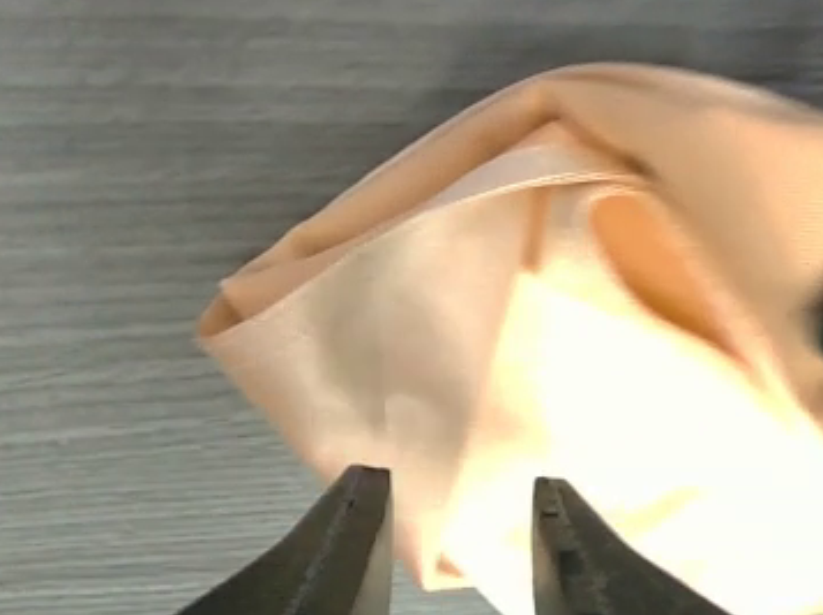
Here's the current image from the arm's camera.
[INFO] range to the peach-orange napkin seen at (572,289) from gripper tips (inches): 1.7
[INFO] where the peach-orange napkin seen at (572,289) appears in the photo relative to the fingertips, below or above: above
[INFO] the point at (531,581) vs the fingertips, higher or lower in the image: lower
